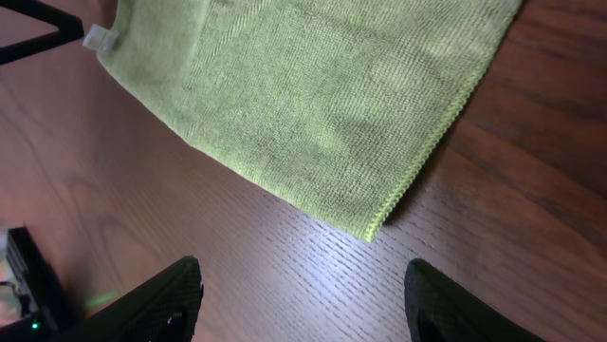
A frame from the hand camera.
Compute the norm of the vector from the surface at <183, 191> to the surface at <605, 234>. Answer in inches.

I get 9.9 inches.

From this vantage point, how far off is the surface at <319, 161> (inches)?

It's about 6.4 inches away.

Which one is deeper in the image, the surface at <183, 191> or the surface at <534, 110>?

The surface at <183, 191> is further away.

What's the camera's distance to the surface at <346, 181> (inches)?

6.0 inches.

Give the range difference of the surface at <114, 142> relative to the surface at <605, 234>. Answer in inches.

It's 7.9 inches deeper.

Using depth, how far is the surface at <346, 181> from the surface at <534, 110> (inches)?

Straight line: 3.3 inches.

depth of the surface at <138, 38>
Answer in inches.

I'd estimate 10.7 inches.

